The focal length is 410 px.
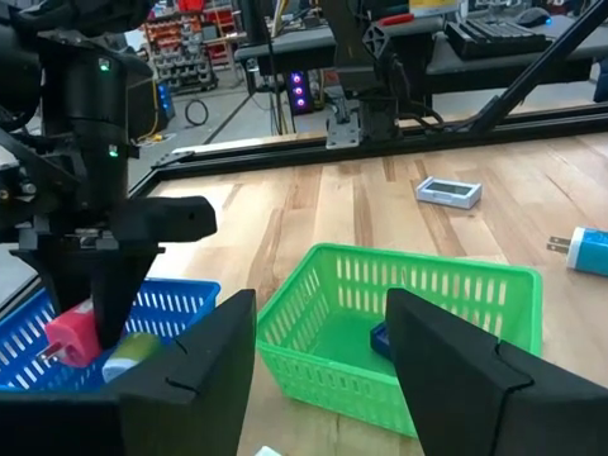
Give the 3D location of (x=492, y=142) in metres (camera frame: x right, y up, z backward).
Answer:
(0.265, 0.121, -0.592)

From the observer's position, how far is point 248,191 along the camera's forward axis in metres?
0.572

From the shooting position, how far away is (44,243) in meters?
0.235

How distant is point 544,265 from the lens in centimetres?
34.4

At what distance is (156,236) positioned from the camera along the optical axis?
23.2 centimetres

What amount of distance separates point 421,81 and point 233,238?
1.952ft

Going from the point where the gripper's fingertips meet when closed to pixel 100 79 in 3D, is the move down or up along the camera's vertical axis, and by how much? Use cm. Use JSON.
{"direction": "up", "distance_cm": 11.1}

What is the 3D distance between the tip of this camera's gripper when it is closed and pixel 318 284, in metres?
0.201

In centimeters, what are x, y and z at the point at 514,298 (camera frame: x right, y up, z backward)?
(13.0, -4.3, -25.7)

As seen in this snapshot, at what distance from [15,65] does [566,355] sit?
1.206ft

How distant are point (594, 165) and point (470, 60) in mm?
436

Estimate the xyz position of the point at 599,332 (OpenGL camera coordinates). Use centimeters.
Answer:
(19.4, -6.9, -27.6)

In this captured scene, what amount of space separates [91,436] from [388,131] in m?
0.619

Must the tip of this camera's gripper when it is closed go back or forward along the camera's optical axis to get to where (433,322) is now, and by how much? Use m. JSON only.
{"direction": "back", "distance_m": 0.025}

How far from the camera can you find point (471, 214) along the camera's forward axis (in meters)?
0.433

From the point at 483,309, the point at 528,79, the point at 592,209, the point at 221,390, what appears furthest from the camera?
the point at 528,79

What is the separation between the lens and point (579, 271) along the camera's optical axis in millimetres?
332

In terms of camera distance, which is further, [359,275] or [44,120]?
[359,275]

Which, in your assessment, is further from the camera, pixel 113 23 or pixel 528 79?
pixel 528 79

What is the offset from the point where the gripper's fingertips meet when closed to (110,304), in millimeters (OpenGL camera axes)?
(-124, -27, -135)

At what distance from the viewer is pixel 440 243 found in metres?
0.395

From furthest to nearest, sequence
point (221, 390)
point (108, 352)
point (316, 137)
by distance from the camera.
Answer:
1. point (316, 137)
2. point (108, 352)
3. point (221, 390)

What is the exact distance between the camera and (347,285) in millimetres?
317

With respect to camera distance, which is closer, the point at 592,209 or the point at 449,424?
the point at 449,424

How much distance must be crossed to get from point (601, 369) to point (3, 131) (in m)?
0.364

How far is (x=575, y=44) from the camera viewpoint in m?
0.532

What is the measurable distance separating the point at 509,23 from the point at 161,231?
3.356 feet
